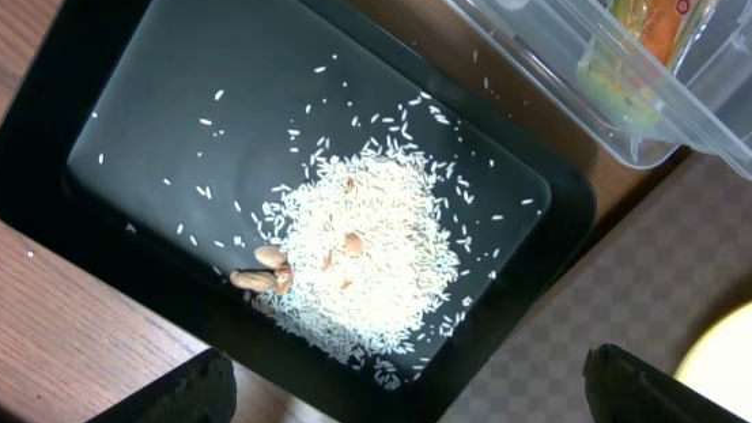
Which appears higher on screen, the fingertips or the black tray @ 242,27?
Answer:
the black tray @ 242,27
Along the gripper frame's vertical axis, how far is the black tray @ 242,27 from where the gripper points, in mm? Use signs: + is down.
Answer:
-58
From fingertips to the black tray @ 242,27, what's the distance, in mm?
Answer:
217
